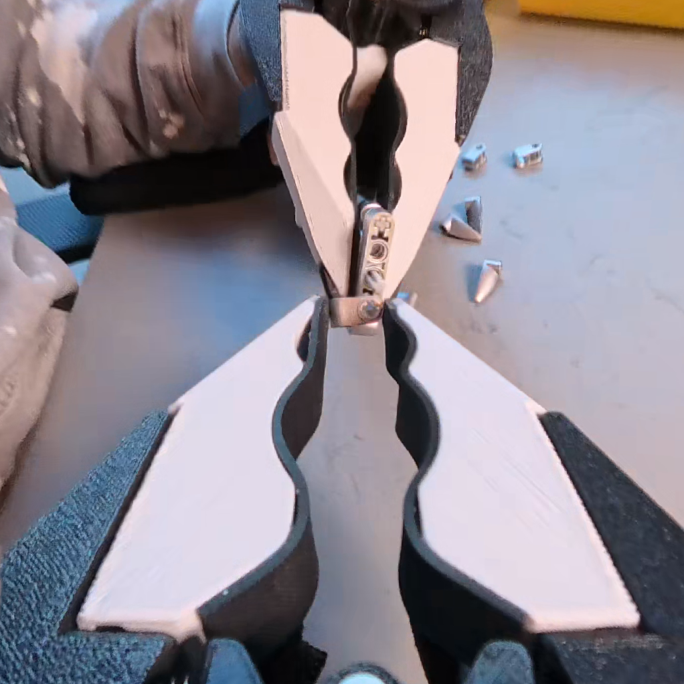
Is the point at (x=49, y=36) at less than 0.6 metres from the camera? Format: JSON -> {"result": true}
How far from the camera would you say the grey pin-tipped beam seen at (x=377, y=239) is (m)? Format: JSON -> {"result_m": 0.160}
Are the camera and the point at (x=205, y=634) separated by more than 0.03 metres? Format: JSON -> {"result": true}
depth check: the point at (x=469, y=378) vs the point at (x=156, y=630), which is farther
Format: JSON -> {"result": "point at (x=469, y=378)"}
depth from camera for the point at (x=301, y=445)
(Unit: m) Format: JSON -> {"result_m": 0.109}
Is the point at (x=540, y=516) farther from the camera than the point at (x=506, y=352), or is it the other way around? Format: JSON -> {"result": "point at (x=506, y=352)"}
What distance separates the grey pin-tipped beam seen at (x=377, y=239) from the point at (x=540, y=516) (m)? Format: JSON -> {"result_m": 0.103}
